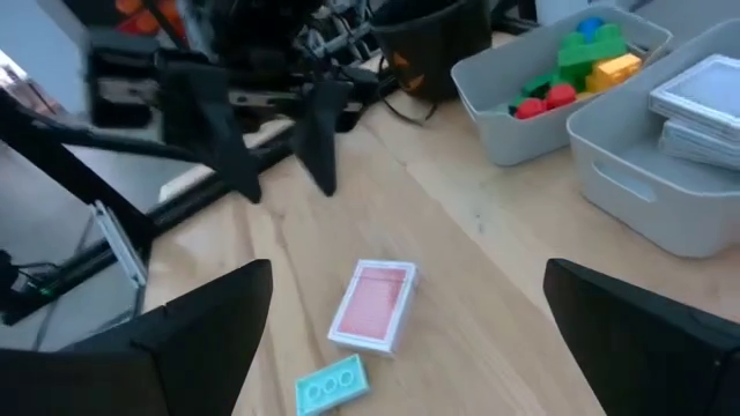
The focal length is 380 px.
Query: Estimate the distance from the fingertips to the small light-blue block near <335, 385>. Report lengths in millimeters.
Result: approximately 252 mm
Query: How far do the arm's fingertips sit from the red block near <561, 96>? Report lengths in millimeters.
Result: approximately 357 mm
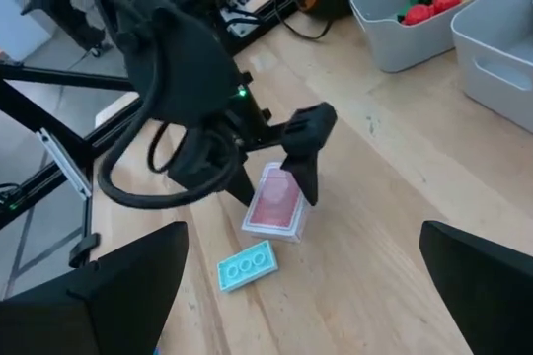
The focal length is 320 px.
Query: Estimate the distance from the fingertips to the small light-blue block near <246, 266>. Report lengths in millimeters.
Result: approximately 243 mm
